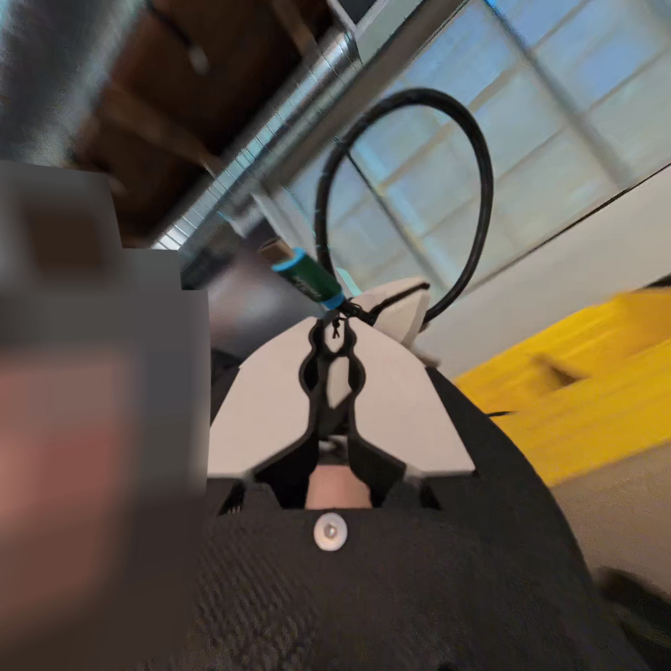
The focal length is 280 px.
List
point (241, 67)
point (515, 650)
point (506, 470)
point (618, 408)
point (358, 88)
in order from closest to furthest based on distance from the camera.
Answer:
point (515, 650) < point (506, 470) < point (618, 408) < point (241, 67) < point (358, 88)

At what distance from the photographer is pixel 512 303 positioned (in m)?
2.541

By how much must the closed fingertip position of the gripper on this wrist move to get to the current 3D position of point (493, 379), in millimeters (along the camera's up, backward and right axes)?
(-86, -361, 286)

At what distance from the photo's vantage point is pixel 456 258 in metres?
2.682

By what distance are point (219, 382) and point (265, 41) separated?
3302mm

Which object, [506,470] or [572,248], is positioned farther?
[572,248]

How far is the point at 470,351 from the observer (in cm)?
271.4

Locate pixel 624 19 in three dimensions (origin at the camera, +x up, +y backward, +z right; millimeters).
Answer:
(2322, -2065, 2119)

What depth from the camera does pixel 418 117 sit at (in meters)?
2.605

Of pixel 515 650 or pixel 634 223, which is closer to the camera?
pixel 515 650

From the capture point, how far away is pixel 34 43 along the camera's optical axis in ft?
3.805

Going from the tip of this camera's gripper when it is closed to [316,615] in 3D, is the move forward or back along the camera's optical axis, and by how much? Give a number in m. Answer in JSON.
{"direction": "back", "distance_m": 0.104}

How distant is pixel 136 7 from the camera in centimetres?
122.9

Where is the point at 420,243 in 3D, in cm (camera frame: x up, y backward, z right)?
(90.6, -277.0, 83.7)

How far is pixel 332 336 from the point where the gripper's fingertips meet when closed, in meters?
0.057

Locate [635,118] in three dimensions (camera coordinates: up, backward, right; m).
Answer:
(1.641, -2.131, 2.273)

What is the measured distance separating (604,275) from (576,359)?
2618mm

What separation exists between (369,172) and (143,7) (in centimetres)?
198.6

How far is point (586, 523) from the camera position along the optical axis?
0.274 m

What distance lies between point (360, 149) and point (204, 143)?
4.991 ft

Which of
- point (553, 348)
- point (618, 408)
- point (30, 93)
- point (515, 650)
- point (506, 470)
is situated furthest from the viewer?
point (30, 93)

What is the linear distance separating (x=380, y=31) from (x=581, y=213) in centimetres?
206.6

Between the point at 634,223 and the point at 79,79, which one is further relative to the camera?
the point at 634,223

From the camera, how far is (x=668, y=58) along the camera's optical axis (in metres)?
2.026

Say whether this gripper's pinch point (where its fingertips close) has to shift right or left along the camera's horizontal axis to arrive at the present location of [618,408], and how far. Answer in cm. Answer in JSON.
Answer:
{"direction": "right", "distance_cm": 30.2}

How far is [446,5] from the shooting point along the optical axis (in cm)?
233.0

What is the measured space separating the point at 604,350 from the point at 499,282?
2.398 metres
